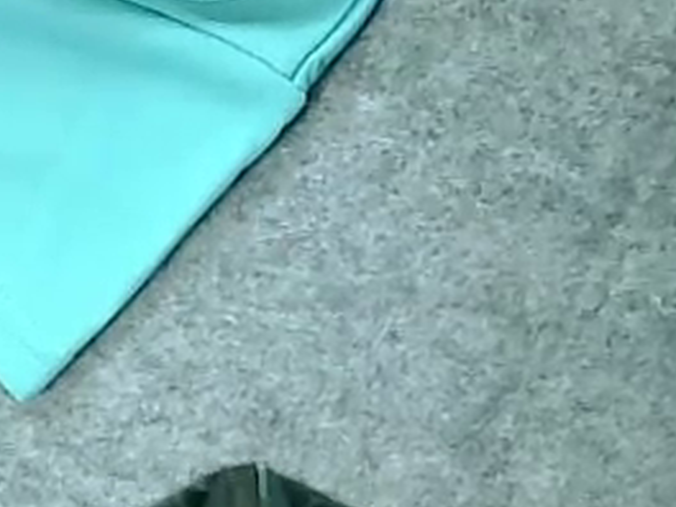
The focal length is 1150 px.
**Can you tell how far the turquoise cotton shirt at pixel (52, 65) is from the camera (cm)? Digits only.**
27.7

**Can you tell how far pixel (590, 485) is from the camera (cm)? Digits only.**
26.0

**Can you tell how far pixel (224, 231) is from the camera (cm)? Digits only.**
27.8

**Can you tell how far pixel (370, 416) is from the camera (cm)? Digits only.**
27.1

